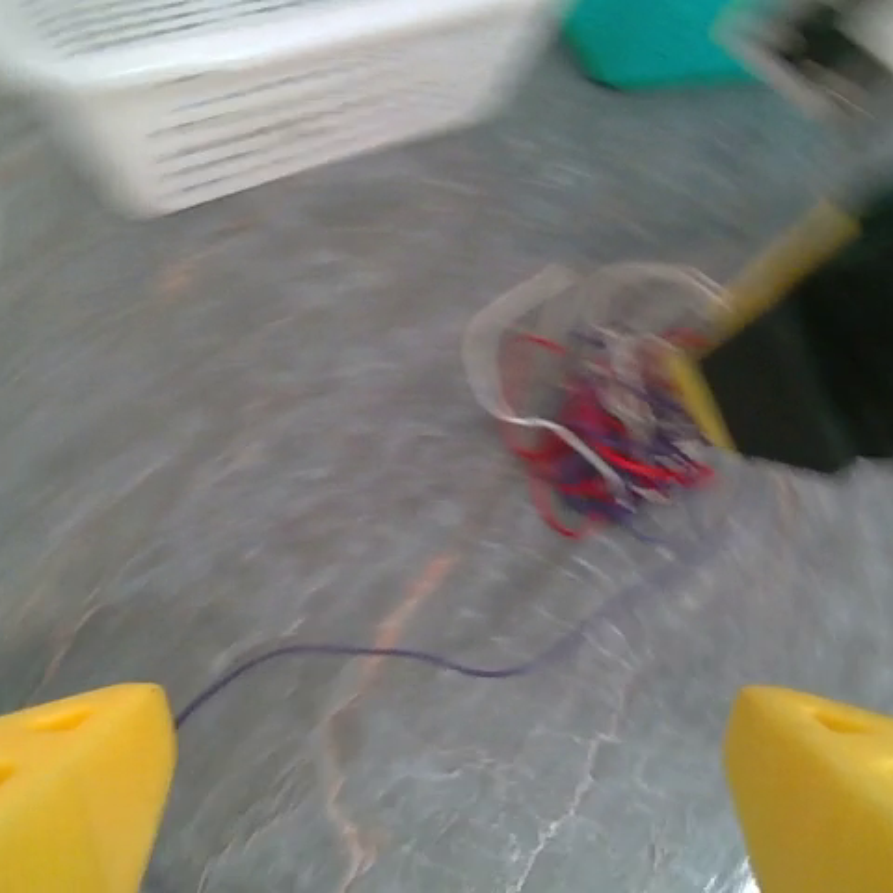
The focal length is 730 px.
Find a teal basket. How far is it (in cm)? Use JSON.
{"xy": [629, 45], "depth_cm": 38.6}
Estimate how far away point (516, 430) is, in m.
0.31
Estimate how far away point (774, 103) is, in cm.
44.3
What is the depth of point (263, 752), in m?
0.24
